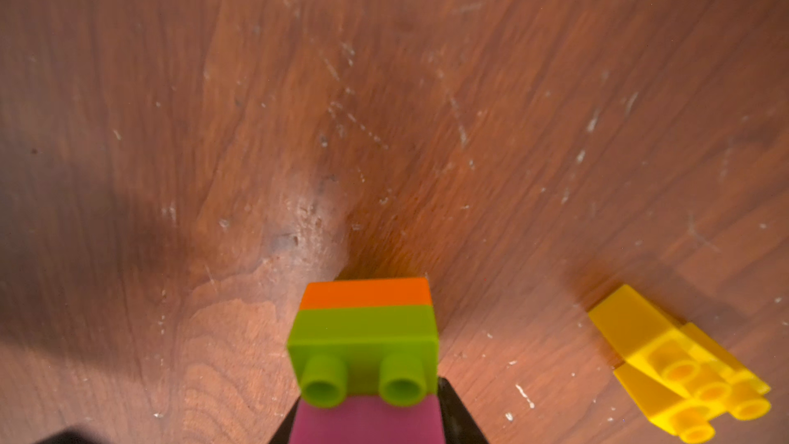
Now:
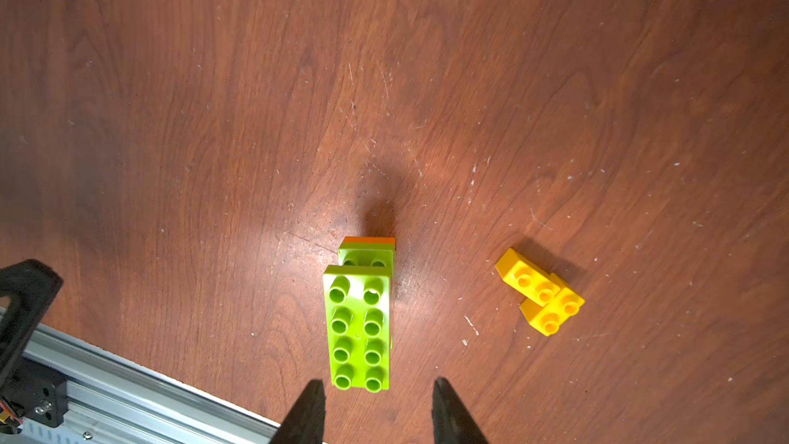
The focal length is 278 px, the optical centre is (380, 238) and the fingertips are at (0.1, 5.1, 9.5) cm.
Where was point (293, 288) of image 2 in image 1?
[211, 354]
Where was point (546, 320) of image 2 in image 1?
[689, 422]
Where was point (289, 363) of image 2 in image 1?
out of view
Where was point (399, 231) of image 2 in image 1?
[409, 258]
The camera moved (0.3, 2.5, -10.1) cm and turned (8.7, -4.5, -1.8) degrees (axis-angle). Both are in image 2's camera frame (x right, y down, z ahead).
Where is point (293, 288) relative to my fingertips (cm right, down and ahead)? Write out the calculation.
Same point in image 1: (211, 354)
Lens distortion: small
Without the rotation = (211, 354) rotated by (-8.7, 4.5, 1.8) degrees = (224, 395)
Parallax in y = 395 - 288 = 107 px
Pixels from centre = 395 - 238 = 157 px
Depth = (focal length · move down - pixels from centre · move ahead) / parallax = (278 · 2.5 - 157 · (-10.1)) / 107 = (695 - (-1585.7)) / 107 = 2280.7 / 107 = 21.3 cm
Right of the camera ≈ -6.7 cm
Down from the camera ≈ 3.6 cm
Offset = (right, down, depth) - fingertips = (-6.7, 3.6, 21.3) - (0.1, 5.1, 9.5) = (-6.8, -1.5, 11.8) cm
Is that point where the fingertips would close? no
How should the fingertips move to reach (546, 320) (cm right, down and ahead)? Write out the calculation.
Same point in image 1: (689, 422)
Lens distortion: small
Without the rotation = (689, 422) rotated by (-8.7, 4.5, 1.8) degrees = (784, 529)
Parallax in x = 784 - 546 = 238 px
Pixels from centre = 784 - 380 = 404 px
Depth = (focal length · move right - pixels from centre · move ahead) / parallax = (278 · 0.3 - 404 · (-10.1)) / 238 = (83.4 - (-4080.4)) / 238 = 4163.8 / 238 = 17.5 cm
Right of the camera ≈ 10.5 cm
Down from the camera ≈ 4.8 cm
Offset = (right, down, depth) - fingertips = (10.5, 4.8, 17.5) - (0.1, 5.1, 9.5) = (10.4, -0.3, 8.0) cm
Is that point where the fingertips would close? no
